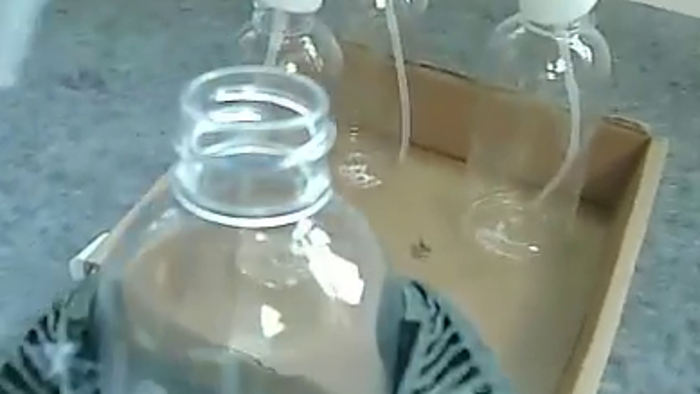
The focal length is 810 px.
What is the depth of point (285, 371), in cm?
9.8
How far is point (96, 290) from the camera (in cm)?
11.0
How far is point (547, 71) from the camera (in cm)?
25.7
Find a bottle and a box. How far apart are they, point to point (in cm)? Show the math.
Bottle: at (547, 71), depth ≈ 25.7 cm
Box: at (551, 319), depth ≈ 28.6 cm
Offset in the image plane ≈ 8.6 cm
Depth offset = 28.6 − 25.7 = 2.9 cm
Straight-line distance = √(offset in the image plane² + depth offset²) = √(8.6² + 2.9²) = 9.1 cm
